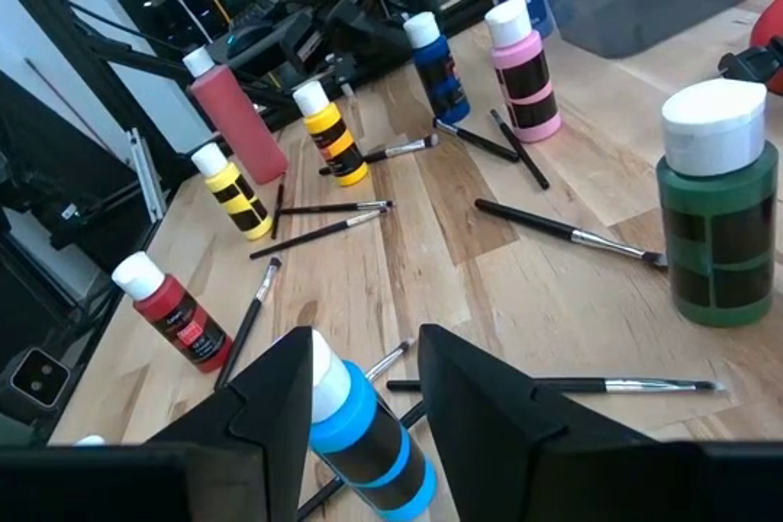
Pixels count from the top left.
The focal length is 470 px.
Relative position in the image: is the blue paint bottle @ (432, 58) right or left of the green bottle @ (717, 166)?
left

With respect to the blue paint bottle @ (432, 58), where is the green bottle @ (717, 166) in depth from the camera: closer or farther?
closer

Vertical direction only, in the image: which way is the blue paint bottle @ (432, 58) from the green bottle @ (717, 166), up or down?
up

